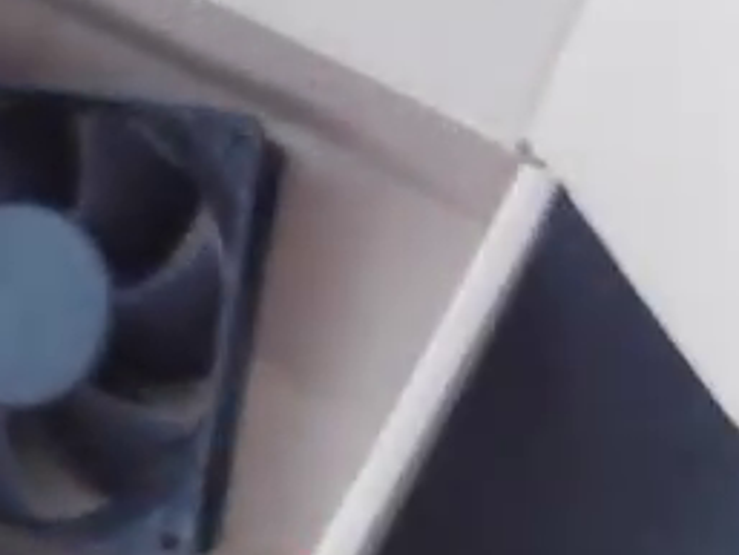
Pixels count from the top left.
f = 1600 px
Input: Depth to the cooling fan @ (33, 306), please. No need to be exact. Answer in a sentence.
Output: I'd say 31 centimetres.
Input: Tell me the distance from the camera to pixel (104, 81). No need to be exact. Tell me briefly.
Output: Roughly 35 centimetres from the viewpoint.
Input: distance from camera to pixel (726, 27)? No need to be exact. Tell me briefly.
Output: About 21 centimetres.
Input: I want to know how far pixel (458, 50) is from the camera. No need to be exact. Tell me briefly.
Output: About 25 centimetres from the camera.
Input: camera distance: pixel (389, 122) less than pixel (268, 127)? Write 1 for yes and 0 for no.
Output: 1
